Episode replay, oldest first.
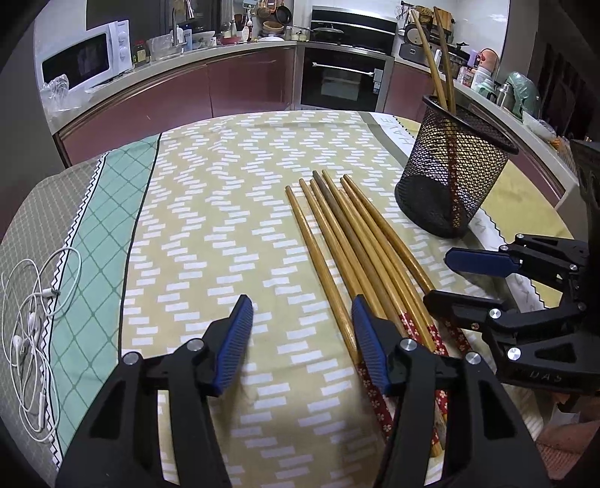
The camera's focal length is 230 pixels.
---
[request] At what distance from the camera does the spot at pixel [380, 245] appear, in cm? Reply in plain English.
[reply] About 15.9 cm.
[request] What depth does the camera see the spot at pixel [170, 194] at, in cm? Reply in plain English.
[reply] The camera is 18.0 cm from the spot at pixel [170, 194].
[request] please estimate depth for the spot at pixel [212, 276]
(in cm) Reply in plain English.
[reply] The depth is 13.6 cm.
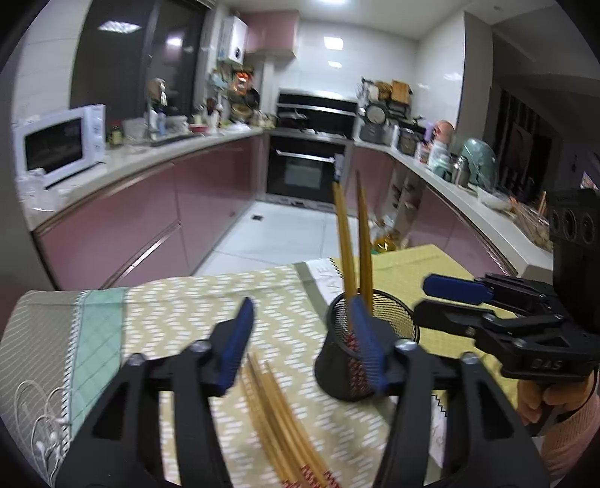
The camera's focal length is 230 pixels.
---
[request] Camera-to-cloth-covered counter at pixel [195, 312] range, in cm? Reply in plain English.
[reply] Roughly 27.4 cm from the viewpoint.
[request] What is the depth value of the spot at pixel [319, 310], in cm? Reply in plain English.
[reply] Close to 31.7 cm.
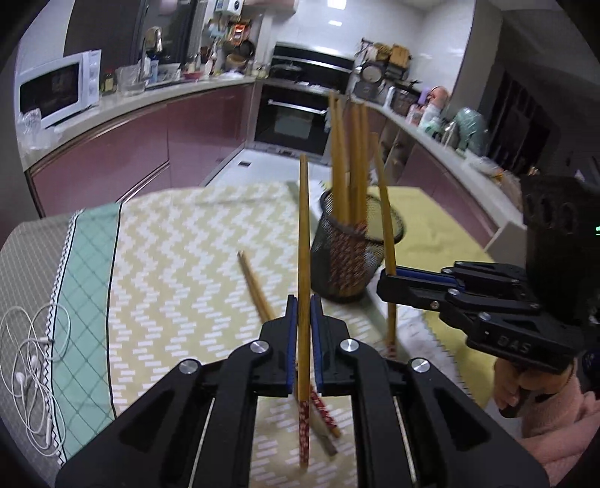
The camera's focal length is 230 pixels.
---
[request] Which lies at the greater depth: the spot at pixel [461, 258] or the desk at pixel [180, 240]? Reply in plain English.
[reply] Probably the spot at pixel [461, 258].
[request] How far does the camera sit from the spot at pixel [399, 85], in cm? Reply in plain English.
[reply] Close to 148.4 cm.
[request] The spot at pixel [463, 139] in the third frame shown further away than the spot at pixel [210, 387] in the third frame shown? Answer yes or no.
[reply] Yes
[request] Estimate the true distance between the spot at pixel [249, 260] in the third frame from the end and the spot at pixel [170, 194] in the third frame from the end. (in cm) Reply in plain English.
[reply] 10.6 cm
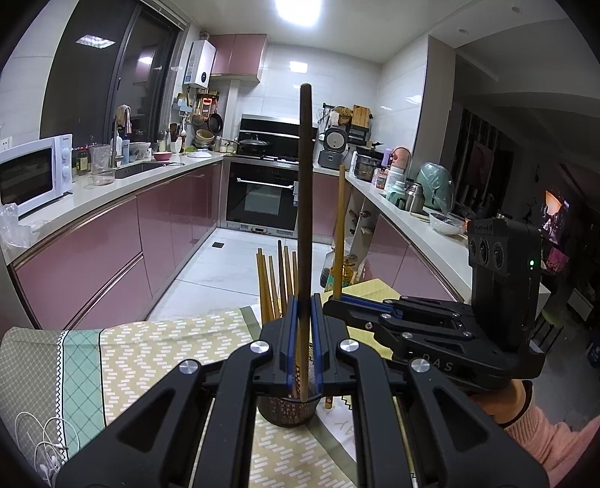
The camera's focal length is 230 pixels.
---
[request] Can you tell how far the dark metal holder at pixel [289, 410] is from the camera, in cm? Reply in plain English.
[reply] Approximately 21.9 cm.
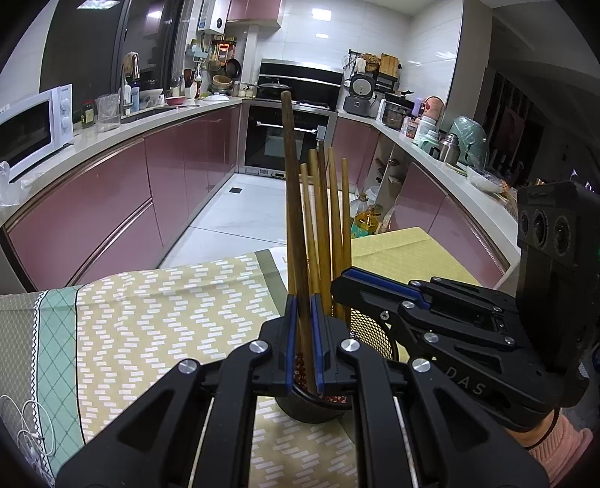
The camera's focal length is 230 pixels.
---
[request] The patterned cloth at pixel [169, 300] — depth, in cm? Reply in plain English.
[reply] That's 24.1 cm.
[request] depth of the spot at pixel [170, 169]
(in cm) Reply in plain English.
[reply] The depth is 105.3 cm.
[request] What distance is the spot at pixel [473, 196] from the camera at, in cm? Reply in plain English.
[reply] I'd say 58.0 cm.
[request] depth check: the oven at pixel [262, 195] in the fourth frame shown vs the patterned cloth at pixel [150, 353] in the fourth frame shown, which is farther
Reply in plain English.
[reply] That's the oven.
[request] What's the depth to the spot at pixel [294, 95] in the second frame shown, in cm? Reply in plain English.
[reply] About 221.4 cm.
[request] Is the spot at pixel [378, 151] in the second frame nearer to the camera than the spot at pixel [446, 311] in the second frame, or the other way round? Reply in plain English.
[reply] The spot at pixel [446, 311] in the second frame, I think.
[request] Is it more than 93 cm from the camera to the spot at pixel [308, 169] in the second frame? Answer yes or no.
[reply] Yes
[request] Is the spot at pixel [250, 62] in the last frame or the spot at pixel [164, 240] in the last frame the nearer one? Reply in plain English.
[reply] That would be the spot at pixel [164, 240] in the last frame.
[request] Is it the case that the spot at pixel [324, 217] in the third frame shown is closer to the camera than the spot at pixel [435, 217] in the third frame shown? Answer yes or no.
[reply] Yes
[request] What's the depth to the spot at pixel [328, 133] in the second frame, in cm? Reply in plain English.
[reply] 218.1 cm, roughly.
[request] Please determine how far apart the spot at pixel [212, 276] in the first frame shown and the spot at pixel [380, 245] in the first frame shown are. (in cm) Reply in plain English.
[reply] approx 11.6 cm
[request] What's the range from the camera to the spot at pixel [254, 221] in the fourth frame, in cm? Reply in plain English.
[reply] That's 243.1 cm.
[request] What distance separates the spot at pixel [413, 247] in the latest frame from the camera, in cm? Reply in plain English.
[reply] Maybe 42.8 cm.
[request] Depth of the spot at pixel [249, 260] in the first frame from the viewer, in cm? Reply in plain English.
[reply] The depth is 14.6 cm.
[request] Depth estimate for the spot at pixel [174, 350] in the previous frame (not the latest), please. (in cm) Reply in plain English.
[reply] The spot at pixel [174, 350] in the previous frame (not the latest) sits about 29.7 cm away.
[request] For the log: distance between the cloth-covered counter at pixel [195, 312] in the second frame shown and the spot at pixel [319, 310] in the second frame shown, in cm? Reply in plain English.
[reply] Estimated: 17.2 cm.
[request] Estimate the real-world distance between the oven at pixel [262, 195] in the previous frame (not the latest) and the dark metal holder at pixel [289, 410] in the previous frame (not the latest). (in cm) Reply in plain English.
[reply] I get 222.7 cm.
